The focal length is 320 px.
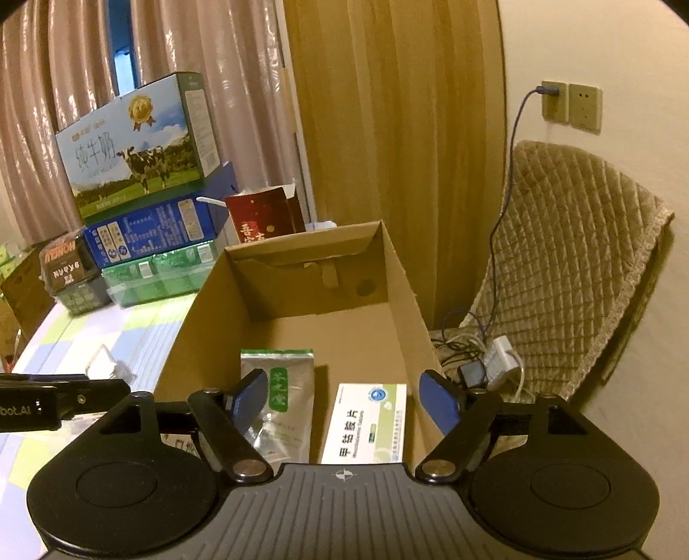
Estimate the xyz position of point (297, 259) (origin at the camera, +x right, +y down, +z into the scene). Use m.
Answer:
(-0.057, -0.047, 0.415)

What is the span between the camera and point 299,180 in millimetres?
1407

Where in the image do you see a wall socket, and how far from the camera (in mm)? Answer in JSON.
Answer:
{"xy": [551, 101], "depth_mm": 466}

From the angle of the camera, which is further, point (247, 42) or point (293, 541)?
point (247, 42)

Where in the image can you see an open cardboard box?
(400, 297)

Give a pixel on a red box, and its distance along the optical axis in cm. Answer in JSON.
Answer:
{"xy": [267, 216], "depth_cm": 47.6}

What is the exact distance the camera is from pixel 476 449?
61mm

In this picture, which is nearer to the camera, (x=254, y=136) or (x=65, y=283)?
(x=65, y=283)

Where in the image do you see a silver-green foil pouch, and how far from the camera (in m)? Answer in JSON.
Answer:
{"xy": [280, 388], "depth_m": 0.310}

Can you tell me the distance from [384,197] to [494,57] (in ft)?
1.525

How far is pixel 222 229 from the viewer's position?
1.758 ft

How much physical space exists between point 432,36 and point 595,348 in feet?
2.314

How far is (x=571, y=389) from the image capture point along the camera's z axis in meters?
0.475

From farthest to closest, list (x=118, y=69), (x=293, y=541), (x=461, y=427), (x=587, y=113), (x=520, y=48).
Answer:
(x=118, y=69) > (x=520, y=48) > (x=587, y=113) > (x=461, y=427) > (x=293, y=541)

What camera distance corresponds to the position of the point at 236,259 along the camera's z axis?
41.1 cm

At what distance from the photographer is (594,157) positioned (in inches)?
15.14

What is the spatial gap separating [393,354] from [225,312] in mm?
214

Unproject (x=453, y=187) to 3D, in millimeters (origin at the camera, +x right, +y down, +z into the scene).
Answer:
(282, -272, 738)

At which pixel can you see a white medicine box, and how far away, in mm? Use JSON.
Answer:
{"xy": [366, 427], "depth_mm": 284}

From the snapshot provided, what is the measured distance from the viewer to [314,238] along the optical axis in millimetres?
399

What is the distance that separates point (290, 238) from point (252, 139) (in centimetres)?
116.5

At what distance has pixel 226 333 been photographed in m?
0.373
